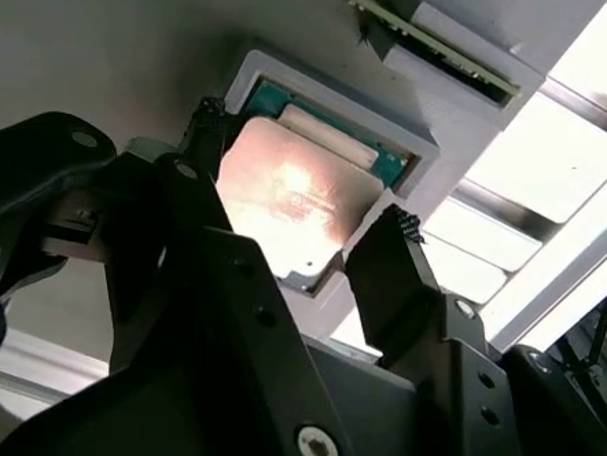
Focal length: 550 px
The spot at pixel (504, 258) or the spot at pixel (201, 26): which one is nearer the camera? Answer: spot at pixel (201, 26)
Who's closer to the camera, the spot at pixel (453, 203) or the spot at pixel (100, 109)? Answer: spot at pixel (100, 109)
So which is further, the cpu near (297, 190) or the spot at pixel (252, 286)? Answer: cpu near (297, 190)
I want to know how far the spot at pixel (275, 423) is from the camera. Answer in m. No need to be exact. Number only. Answer: 0.06
Could you work out the distance between the spot at pixel (382, 205) and the spot at pixel (252, 286) in m? No need to be exact. Number only. Answer: 0.08
I'd like the distance from the camera to the spot at pixel (382, 205). Answer in m. No need to be exact. Number only. Answer: 0.15
Not the pixel distance, the real one: how far is the spot at pixel (100, 109) from the cpu near (297, 190) in m? No need to be exact. Number only. Answer: 0.06
